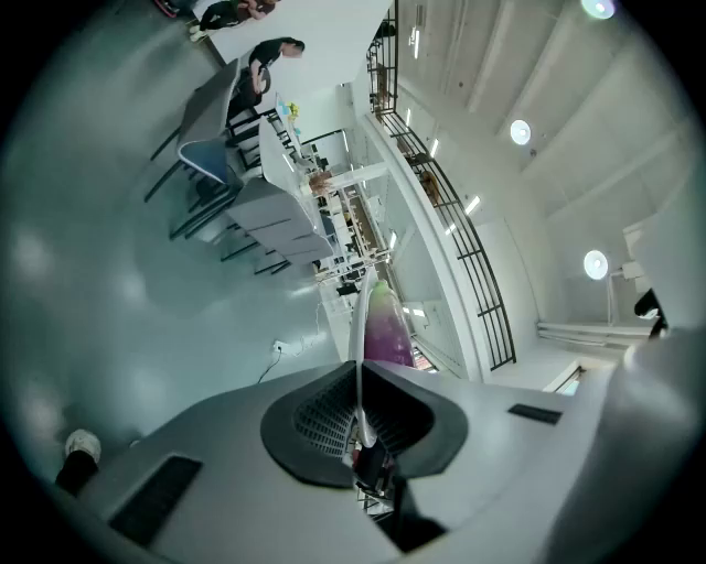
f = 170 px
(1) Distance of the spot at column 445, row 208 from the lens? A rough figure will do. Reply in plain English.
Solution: The distance between the lens and the spot at column 445, row 208 is 12 ft.
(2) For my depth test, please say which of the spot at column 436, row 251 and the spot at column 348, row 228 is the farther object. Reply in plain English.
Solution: In this photo, of the spot at column 436, row 251 and the spot at column 348, row 228, the more distant one is the spot at column 348, row 228.
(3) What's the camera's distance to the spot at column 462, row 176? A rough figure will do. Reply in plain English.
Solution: The z-distance from the camera to the spot at column 462, row 176 is 15 ft.
